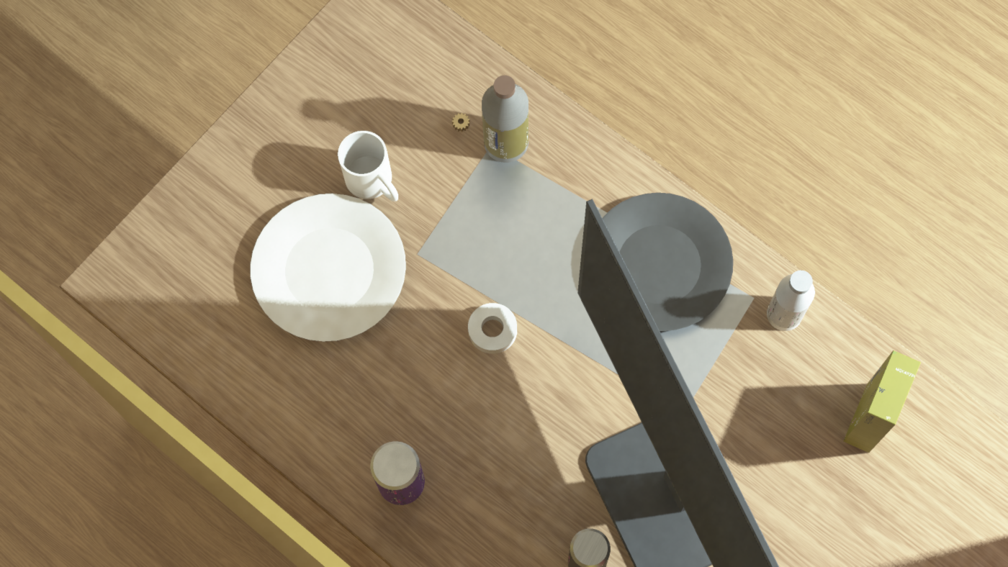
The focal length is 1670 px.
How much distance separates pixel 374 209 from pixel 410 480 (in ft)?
1.444

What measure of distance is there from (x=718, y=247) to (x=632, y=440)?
0.313m

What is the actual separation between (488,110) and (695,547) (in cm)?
67.3

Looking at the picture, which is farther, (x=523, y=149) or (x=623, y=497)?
(x=523, y=149)

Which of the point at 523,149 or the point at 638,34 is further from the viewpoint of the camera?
the point at 638,34

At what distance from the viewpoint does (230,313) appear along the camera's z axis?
2.429 meters

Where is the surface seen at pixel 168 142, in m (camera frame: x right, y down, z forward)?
(-0.647, -0.273, 3.232)

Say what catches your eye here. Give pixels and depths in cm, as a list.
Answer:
- can [397,473]: 223.1 cm
- plate [327,267]: 244.5 cm

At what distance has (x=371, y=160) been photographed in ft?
8.186

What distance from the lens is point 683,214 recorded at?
245.2 centimetres

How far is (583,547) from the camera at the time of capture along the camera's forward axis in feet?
7.170

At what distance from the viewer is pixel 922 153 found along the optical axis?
3.204 meters

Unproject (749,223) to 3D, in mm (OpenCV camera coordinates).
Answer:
(465, -114, 3165)

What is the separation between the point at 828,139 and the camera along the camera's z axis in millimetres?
3215

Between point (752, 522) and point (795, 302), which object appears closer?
point (752, 522)

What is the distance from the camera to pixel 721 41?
10.766 feet

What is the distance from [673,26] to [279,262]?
1177mm

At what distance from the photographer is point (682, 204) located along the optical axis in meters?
2.453
